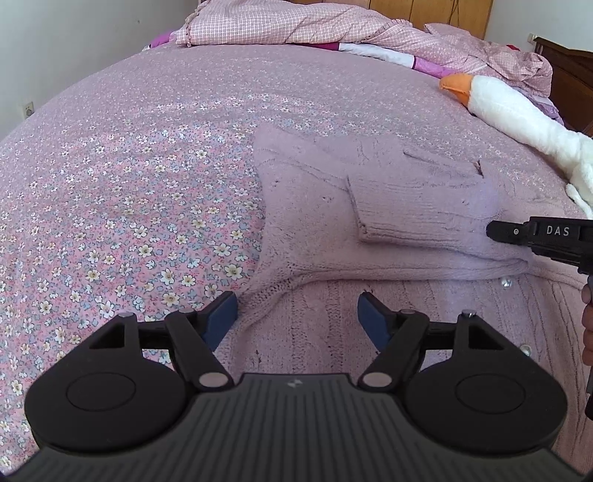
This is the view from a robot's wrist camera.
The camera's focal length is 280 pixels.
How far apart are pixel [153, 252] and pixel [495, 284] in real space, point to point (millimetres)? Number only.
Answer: 290
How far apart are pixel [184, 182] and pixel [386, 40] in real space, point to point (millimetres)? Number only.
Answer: 975
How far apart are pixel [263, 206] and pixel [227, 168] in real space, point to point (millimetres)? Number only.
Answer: 69
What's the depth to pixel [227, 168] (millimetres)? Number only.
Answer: 269
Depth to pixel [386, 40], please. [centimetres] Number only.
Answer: 81.3
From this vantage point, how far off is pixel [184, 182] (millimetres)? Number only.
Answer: 251
